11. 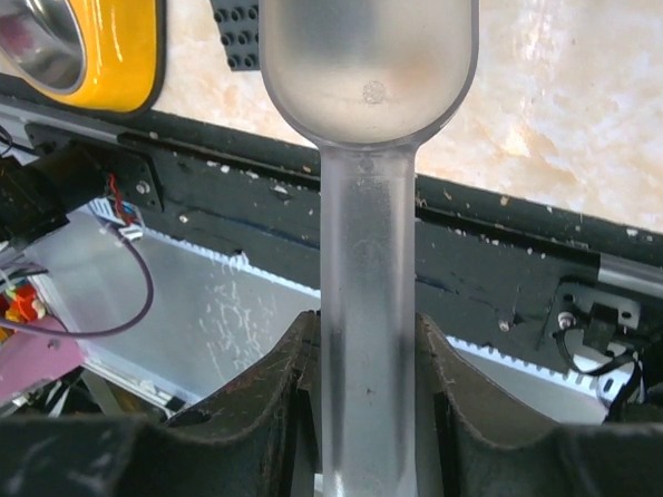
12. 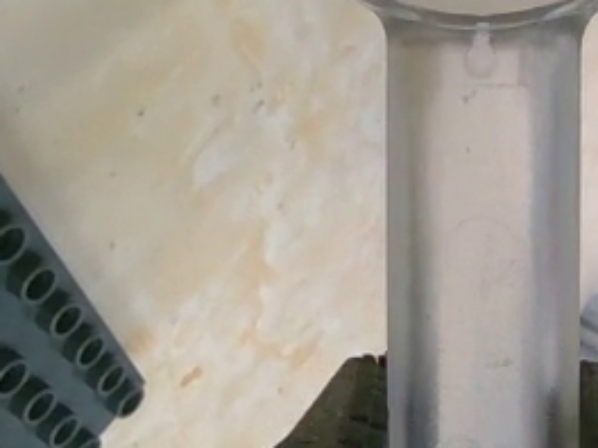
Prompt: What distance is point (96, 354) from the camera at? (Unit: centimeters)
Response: 25.0

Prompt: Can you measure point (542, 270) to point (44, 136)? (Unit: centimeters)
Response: 12.8

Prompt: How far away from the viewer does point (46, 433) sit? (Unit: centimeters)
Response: 24.7

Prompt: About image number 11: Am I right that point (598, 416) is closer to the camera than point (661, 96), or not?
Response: no

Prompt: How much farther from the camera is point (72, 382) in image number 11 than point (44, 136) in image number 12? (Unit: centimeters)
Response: 109.7

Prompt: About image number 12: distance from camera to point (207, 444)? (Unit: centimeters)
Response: 35.4

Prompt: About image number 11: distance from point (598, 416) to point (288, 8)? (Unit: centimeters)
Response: 42.3

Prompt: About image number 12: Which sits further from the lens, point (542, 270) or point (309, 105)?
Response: point (309, 105)

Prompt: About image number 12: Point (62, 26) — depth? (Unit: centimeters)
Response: 20.1

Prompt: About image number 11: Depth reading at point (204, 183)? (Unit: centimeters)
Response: 49.6

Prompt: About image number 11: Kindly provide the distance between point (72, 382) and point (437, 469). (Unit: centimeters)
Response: 144.4

